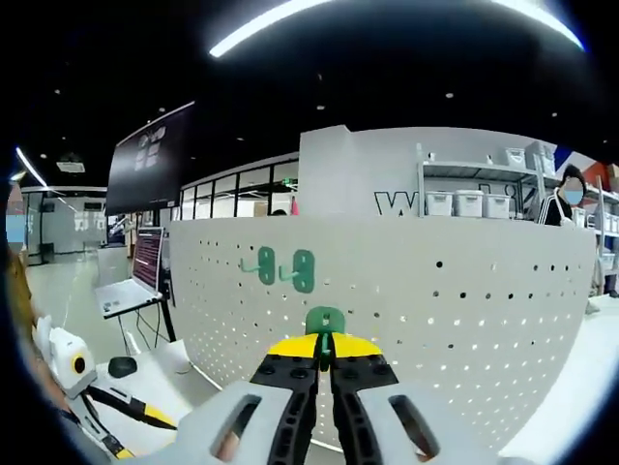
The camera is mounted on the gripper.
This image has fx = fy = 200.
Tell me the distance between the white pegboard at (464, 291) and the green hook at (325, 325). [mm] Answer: The distance is about 123 mm.
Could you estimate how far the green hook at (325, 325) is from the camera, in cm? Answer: Approximately 12.1 cm.
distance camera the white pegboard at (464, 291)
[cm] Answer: Somewhere near 14.1 cm.
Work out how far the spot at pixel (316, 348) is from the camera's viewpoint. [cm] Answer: The camera is 9.0 cm from the spot at pixel (316, 348).
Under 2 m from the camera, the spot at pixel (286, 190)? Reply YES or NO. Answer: NO
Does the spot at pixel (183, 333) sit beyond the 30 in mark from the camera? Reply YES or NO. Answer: NO
